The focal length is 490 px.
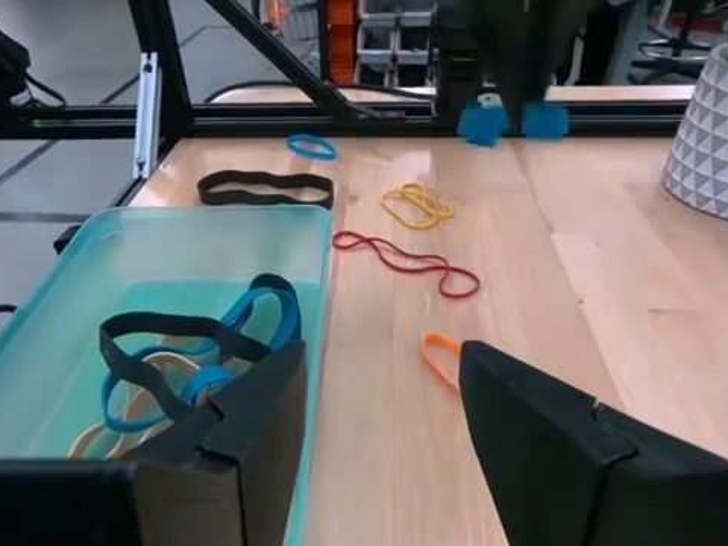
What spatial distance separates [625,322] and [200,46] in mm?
3773

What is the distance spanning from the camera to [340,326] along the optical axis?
0.36 metres

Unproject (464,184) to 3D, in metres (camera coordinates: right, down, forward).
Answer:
(0.105, -0.093, 0.526)

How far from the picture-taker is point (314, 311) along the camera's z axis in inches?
14.57

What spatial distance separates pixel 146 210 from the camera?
368 mm

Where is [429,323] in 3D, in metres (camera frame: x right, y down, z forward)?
(0.048, 0.037, 0.363)

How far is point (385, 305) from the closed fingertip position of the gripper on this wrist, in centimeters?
27.1

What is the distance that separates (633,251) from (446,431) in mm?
253

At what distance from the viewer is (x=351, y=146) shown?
0.60 metres

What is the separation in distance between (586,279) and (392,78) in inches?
73.86

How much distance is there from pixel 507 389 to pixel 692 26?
3.92 meters

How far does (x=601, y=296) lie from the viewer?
386 mm

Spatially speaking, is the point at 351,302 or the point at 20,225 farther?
the point at 20,225

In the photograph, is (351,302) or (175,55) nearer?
(351,302)

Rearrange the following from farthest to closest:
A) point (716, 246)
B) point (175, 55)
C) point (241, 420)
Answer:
1. point (175, 55)
2. point (716, 246)
3. point (241, 420)

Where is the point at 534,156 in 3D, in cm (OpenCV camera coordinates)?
(19.4, -13.3, 57.4)

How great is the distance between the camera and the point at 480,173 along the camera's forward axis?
54.3 cm

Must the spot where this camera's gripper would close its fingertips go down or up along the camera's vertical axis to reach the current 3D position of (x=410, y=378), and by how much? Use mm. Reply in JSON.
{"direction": "down", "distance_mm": 50}

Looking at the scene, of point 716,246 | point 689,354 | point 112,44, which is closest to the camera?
point 689,354

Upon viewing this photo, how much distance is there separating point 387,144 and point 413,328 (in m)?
0.31

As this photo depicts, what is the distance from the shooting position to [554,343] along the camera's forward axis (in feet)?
1.14

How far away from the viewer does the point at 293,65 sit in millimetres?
577

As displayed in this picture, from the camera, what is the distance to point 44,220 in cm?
195.4

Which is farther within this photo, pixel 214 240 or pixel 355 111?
pixel 355 111

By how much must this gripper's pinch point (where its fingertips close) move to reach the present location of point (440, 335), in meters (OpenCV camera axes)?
(0.049, 0.025, 0.240)

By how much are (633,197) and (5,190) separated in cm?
257.3

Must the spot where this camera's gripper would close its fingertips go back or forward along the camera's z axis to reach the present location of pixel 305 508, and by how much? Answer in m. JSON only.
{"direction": "forward", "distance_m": 0.146}
